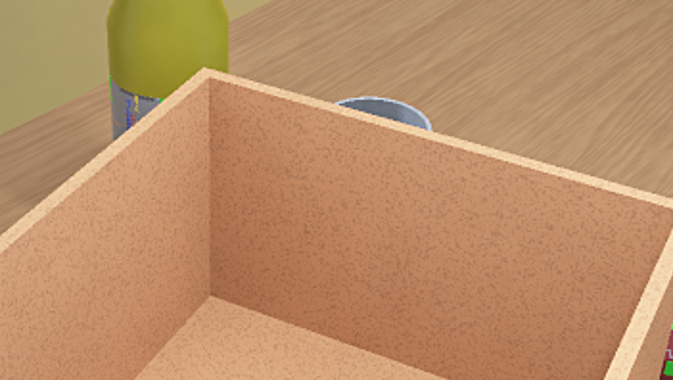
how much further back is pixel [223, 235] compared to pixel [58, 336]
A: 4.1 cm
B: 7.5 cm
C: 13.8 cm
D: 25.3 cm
C
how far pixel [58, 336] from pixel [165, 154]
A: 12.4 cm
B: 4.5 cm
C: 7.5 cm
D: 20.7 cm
A
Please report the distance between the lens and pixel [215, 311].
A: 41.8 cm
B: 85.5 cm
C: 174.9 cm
B
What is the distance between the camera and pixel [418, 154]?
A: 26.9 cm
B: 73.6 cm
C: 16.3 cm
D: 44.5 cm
B
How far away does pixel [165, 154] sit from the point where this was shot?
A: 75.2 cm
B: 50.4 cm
A
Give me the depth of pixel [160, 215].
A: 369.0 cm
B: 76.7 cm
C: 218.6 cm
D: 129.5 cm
B
